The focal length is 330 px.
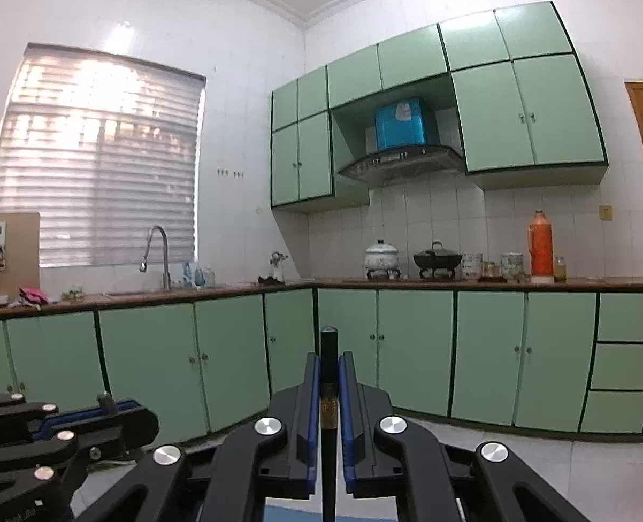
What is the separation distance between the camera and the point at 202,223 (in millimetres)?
2142

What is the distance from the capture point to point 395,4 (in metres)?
2.273

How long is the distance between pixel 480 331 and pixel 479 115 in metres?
1.138

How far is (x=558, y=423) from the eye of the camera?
114.4 centimetres

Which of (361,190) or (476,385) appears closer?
(476,385)

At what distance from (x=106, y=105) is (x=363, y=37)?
88.38 inches

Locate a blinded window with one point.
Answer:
[96, 170]

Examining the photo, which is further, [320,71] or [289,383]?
[320,71]

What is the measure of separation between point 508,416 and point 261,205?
2.231m

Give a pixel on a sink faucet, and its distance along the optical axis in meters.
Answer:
[165, 252], 1.798 meters

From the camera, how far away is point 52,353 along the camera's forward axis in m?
0.961

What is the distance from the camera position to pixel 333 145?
7.284 ft

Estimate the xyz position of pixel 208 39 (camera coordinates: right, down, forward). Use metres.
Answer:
(-0.927, -1.836, 2.143)

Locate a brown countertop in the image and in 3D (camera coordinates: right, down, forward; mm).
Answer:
(489, 283), at (817, 101, 1456)

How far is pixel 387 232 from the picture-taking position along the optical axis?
2.432 metres

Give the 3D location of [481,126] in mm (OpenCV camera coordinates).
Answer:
(847, -730, 1504)

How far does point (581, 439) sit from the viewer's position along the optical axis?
1043mm

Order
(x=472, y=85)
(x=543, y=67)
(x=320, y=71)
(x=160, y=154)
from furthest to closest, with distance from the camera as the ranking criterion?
(x=320, y=71) → (x=160, y=154) → (x=472, y=85) → (x=543, y=67)

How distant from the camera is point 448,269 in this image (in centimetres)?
183.9

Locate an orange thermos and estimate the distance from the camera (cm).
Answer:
[541,245], 130.6 cm

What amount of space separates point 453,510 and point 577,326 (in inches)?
62.10

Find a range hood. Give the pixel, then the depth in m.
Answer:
[400, 162], 1.877 m
